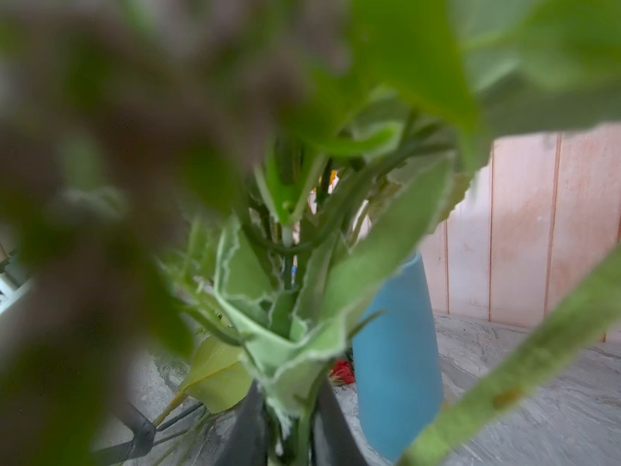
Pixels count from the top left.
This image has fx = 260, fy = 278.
[request] closest to cam between the point at column 451, row 278 and the point at column 409, row 282?
[reply] Of the point at column 451, row 278 and the point at column 409, row 282, the shallower in depth is the point at column 409, row 282.
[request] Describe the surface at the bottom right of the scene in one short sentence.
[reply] It is a grey surface with a streaky, marble-like pattern.
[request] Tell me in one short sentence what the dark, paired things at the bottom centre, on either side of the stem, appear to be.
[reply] They appear to be the fingers of the gripper.
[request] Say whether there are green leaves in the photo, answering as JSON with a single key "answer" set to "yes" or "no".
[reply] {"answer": "yes"}
